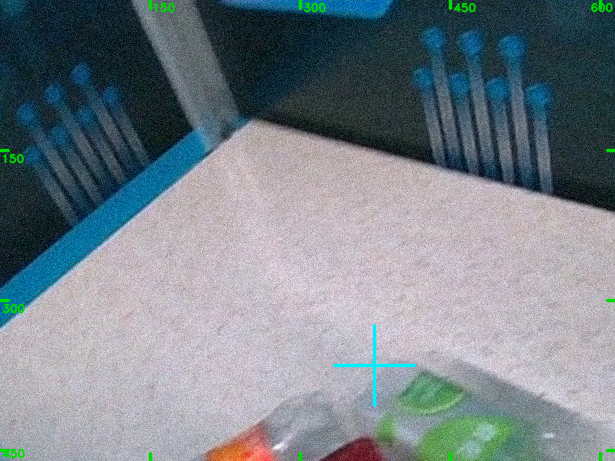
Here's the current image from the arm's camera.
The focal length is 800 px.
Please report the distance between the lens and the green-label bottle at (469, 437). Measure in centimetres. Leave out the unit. 44.1
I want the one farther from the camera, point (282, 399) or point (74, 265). point (74, 265)
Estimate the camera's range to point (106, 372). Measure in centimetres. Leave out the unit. 66.2
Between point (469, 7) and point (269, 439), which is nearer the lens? point (269, 439)
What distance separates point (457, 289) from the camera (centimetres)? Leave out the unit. 61.5
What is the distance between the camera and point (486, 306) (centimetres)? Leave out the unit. 59.3
